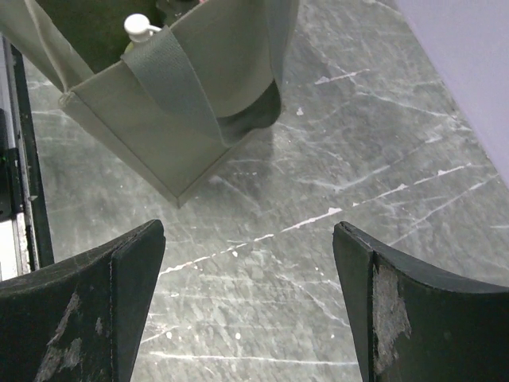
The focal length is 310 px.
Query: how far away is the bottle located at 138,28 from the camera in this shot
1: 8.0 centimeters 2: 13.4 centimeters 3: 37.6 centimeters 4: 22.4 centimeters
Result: 3: 37.6 centimeters
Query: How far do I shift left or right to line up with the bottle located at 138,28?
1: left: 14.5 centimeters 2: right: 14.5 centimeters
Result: 1: left: 14.5 centimeters
